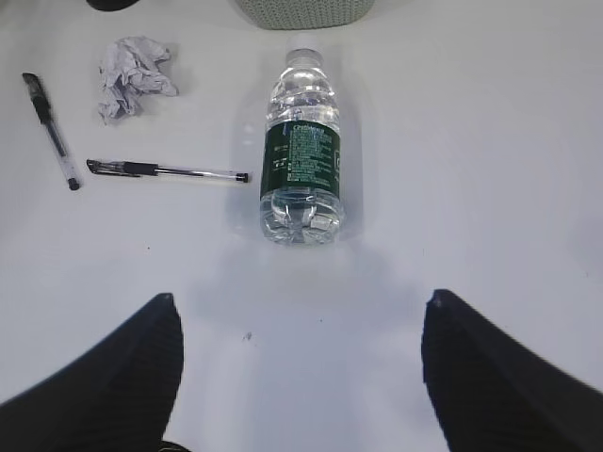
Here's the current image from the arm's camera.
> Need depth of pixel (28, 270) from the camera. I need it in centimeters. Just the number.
40.3
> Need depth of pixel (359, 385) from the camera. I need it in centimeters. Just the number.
32.9
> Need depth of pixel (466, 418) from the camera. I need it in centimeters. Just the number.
9.3
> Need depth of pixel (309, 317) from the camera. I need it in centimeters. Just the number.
35.1
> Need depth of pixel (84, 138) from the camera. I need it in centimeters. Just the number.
44.1
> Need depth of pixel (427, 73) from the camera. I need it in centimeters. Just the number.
40.8
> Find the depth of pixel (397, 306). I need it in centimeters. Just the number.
34.3
